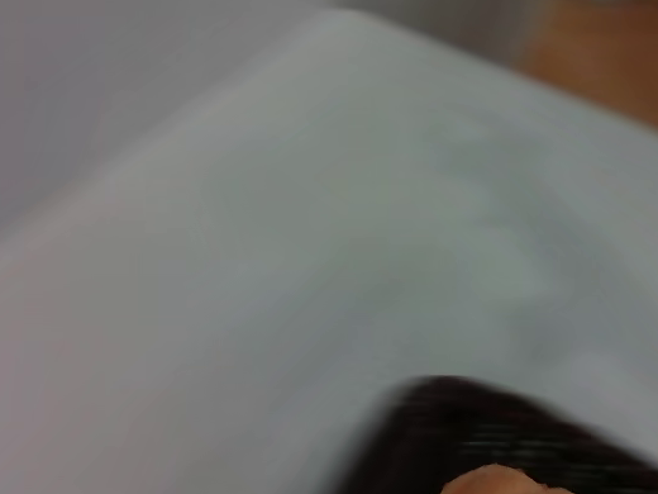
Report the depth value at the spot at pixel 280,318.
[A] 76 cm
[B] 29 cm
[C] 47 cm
C
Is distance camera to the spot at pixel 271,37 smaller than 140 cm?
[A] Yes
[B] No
A
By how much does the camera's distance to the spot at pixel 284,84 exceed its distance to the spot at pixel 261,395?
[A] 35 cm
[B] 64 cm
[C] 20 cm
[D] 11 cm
C
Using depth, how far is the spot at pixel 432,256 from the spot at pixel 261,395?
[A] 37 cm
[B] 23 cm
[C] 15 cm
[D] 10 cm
C
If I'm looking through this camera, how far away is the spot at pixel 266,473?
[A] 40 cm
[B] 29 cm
A
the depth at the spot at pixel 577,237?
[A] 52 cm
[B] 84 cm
A
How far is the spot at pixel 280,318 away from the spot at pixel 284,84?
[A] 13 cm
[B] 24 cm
B
